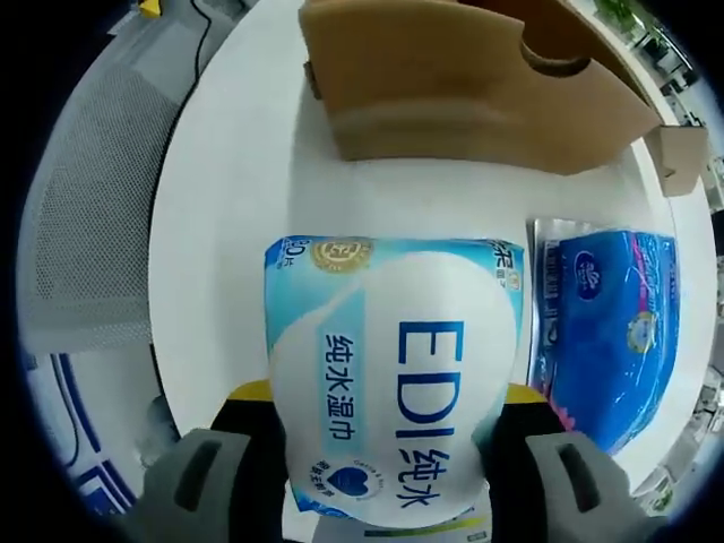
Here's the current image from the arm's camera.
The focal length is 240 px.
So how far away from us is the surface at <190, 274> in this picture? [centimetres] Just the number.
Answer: 12.0
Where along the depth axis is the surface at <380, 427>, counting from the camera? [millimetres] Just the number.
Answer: 57
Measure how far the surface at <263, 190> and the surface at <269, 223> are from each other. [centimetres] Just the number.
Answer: 2.2
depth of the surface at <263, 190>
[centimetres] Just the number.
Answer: 12.0
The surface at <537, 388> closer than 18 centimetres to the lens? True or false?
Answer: true
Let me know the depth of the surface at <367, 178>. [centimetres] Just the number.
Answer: 11.9
